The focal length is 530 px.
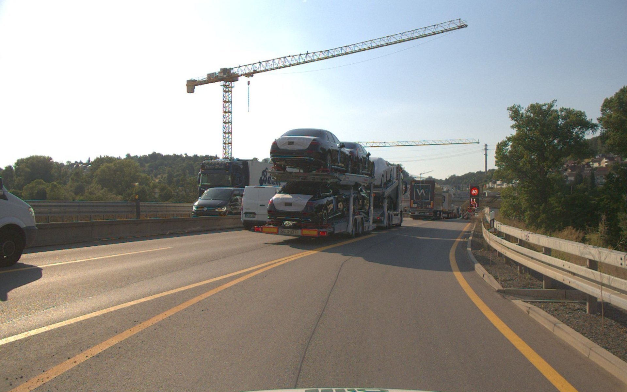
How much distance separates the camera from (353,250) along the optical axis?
51.4 feet

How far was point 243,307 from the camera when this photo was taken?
23.6ft

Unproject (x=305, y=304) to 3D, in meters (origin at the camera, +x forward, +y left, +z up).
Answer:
(7.43, 0.18, -1.50)

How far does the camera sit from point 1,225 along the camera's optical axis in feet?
33.0

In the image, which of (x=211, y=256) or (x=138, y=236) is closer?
(x=211, y=256)

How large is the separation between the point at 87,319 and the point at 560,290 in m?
7.44

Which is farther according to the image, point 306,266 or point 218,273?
point 306,266

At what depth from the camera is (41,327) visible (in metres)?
5.86

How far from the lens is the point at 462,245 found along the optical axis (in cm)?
1864

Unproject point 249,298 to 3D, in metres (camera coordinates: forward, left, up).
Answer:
(7.90, 1.04, -1.51)

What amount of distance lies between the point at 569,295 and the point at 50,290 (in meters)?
8.39

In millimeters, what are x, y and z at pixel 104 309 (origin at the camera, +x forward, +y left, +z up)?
(6896, 2798, -1458)

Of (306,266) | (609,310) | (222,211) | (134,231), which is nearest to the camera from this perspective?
(609,310)

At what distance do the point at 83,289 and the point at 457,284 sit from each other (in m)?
6.37

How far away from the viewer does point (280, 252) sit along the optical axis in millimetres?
14516

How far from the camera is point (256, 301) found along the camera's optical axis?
25.0ft

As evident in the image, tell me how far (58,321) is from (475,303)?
5662 mm

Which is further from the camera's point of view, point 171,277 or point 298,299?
point 171,277

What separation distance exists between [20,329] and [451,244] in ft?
49.8

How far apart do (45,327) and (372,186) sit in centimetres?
1935

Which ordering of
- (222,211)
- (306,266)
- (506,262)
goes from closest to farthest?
1. (306,266)
2. (506,262)
3. (222,211)

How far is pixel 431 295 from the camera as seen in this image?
8.48 metres

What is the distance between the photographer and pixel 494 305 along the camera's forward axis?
7660 mm
